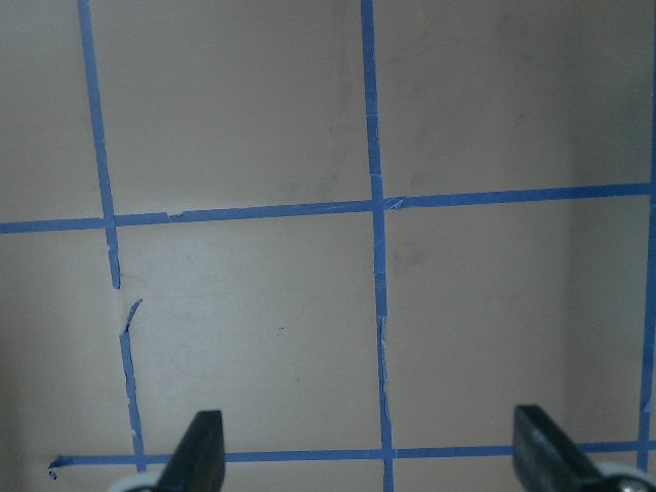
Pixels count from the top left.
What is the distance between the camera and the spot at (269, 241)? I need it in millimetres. approx. 432 mm
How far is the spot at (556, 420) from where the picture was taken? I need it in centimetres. approx. 44.4 cm
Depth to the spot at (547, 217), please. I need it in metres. approx. 0.414 m
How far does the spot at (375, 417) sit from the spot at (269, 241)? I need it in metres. approx. 0.197 m
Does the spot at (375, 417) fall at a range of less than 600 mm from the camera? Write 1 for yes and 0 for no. 1
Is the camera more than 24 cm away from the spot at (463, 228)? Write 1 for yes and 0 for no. 1
